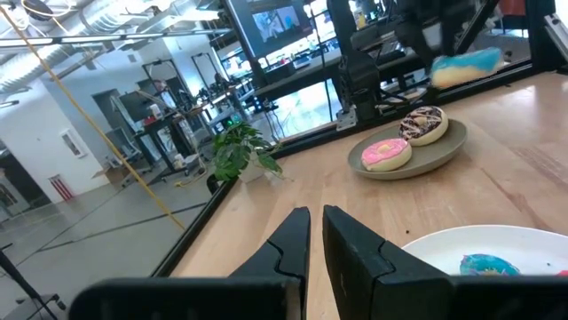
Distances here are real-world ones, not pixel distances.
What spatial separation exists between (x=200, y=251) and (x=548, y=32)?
2.451ft

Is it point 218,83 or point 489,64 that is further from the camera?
point 218,83

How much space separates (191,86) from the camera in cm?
448.8

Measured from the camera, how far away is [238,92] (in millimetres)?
4247

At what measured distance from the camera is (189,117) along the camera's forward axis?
3.903 meters

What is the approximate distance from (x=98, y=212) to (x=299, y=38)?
161.14 inches

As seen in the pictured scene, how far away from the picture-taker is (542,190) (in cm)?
30.8

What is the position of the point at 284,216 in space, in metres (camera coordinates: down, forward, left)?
(0.091, 0.493, 0.003)

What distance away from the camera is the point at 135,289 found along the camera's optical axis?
0.113 feet

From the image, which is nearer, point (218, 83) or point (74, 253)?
point (74, 253)

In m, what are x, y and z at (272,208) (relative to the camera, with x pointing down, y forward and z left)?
(0.084, 0.539, 0.027)

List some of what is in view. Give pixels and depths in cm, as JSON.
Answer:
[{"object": "grey plate", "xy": [453, 146], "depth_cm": 44.4}, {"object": "pink donut", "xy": [385, 153], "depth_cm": 46.7}]

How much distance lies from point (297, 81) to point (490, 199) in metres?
0.857

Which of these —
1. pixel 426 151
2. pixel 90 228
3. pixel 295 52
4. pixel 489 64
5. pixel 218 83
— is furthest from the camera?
pixel 218 83

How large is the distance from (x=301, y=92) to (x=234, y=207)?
0.651 m

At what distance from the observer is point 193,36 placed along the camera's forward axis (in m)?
4.462

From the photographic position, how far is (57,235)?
3.721 m

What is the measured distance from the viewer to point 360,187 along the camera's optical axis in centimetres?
47.5
